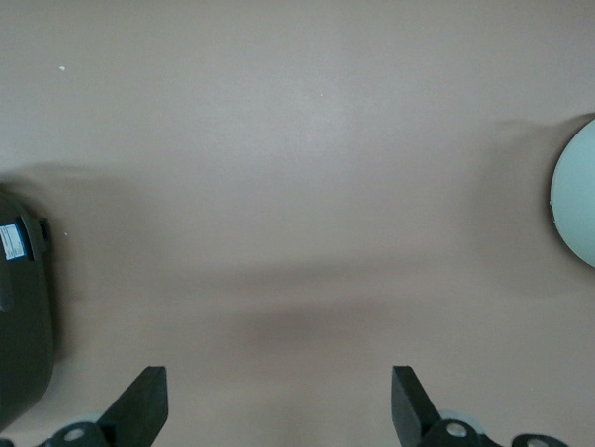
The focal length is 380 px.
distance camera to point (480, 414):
60.8 cm
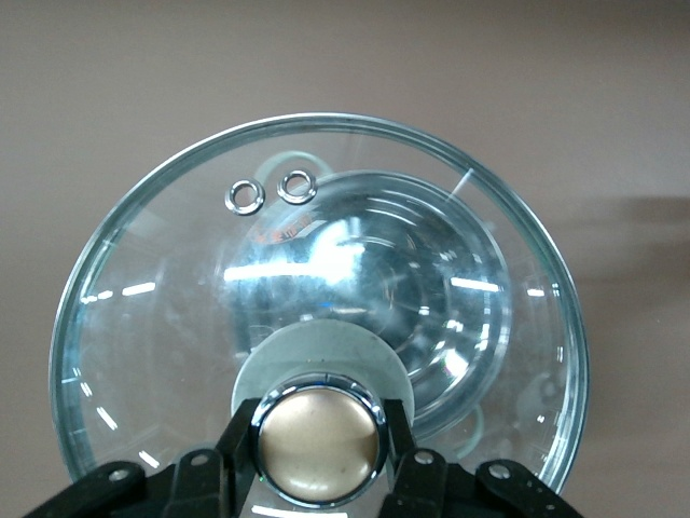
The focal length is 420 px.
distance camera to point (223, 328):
18.0 cm
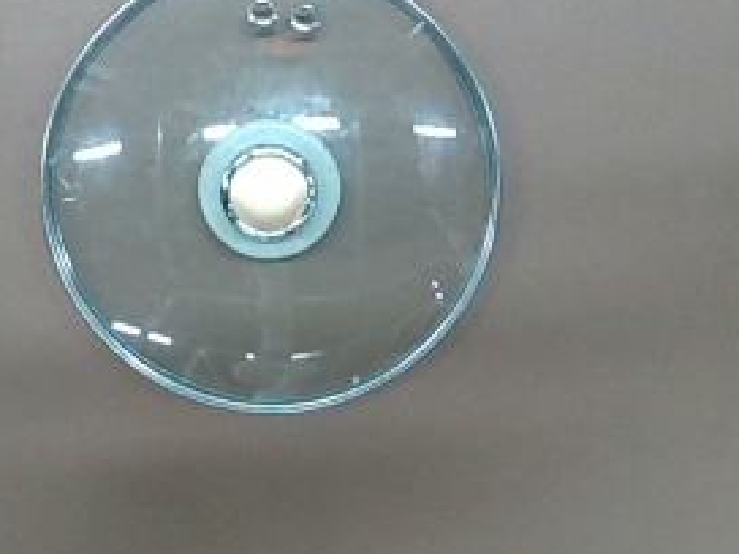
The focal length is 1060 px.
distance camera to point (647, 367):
58.3 cm
